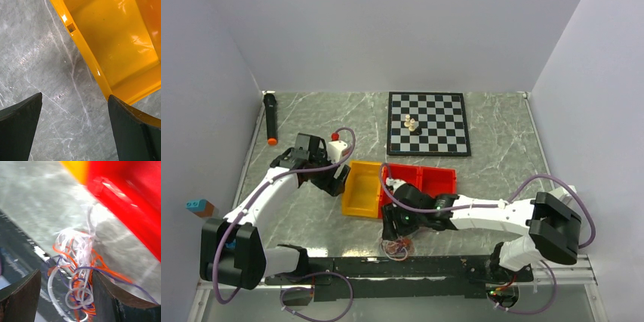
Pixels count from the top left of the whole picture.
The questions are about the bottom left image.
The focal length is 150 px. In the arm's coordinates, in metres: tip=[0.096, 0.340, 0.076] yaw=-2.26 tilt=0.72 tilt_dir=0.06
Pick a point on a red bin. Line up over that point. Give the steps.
Red bin: at (139, 211)
Going straight down, the gripper lands at: (88, 256)
Offset right in the image: about 0.056 m
Offset up in the image: about 0.060 m
Image right, in the arm's axes = (cos(yaw), sin(yaw)) = (cos(-2.26), sin(-2.26)) = (-0.636, -0.772)
Image up, in the arm's axes = (-sin(yaw), cos(yaw)) = (0.772, -0.636)
Move = offset right * image right + offset up * image up = 0.056 * (-0.636, -0.772) + 0.060 * (0.772, -0.636) = (0.011, -0.081) m
New position = tip + move = (0.096, 0.340) + (0.011, -0.081) = (0.107, 0.259) m
Distance to move = sqrt(0.011^2 + (-0.081)^2) = 0.082 m
Lined up to begin with (within 0.02 m)? 0.082 >= 0.02, so no
